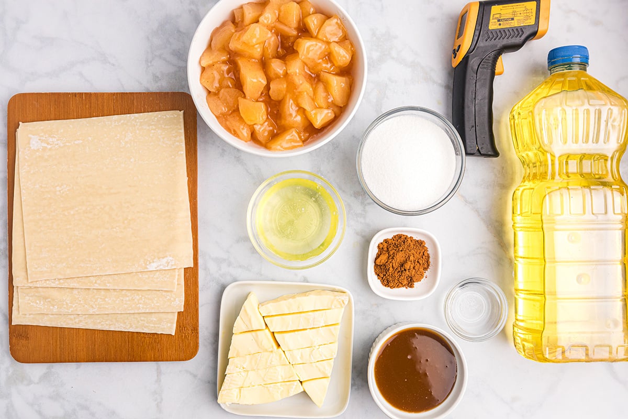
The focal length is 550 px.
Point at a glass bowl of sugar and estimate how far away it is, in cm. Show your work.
Location: (410, 160)
Opposite edges: (391, 211), (430, 110)
Size in the image = √((430 - 391)² + (211 - 110)²) = 108 px
True size ≈ 10.0 cm
Distance from the camera = focal length · true size / size in the image = 550 · 10.0 / 108 = 50.9 cm
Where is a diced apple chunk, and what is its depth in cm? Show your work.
Location: (251, 77)
Opposite edges: (245, 57), (257, 99)
Size in the image = √((257 - 245)² + (99 - 57)²) = 44 px
True size ≈ 3.6 cm
Distance from the camera = focal length · true size / size in the image = 550 · 3.6 / 44 = 45.0 cm
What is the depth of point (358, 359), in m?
0.550
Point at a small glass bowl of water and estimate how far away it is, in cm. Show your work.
Location: (476, 309)
Opposite edges: (449, 290), (503, 328)
Size in the image = √((503 - 449)² + (328 - 290)²) = 66 px
True size ≈ 6.5 cm
Distance from the camera = focal length · true size / size in the image = 550 · 6.5 / 66 = 54.2 cm
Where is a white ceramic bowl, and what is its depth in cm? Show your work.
Location: (419, 286)
Opposite edges: (366, 267), (439, 265)
Size in the image = √((439 - 366)² + (267 - 265)²) = 73 px
True size ≈ 7.1 cm
Distance from the camera = focal length · true size / size in the image = 550 · 7.1 / 73 = 53.5 cm
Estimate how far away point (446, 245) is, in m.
0.550
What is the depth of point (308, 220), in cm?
54.1
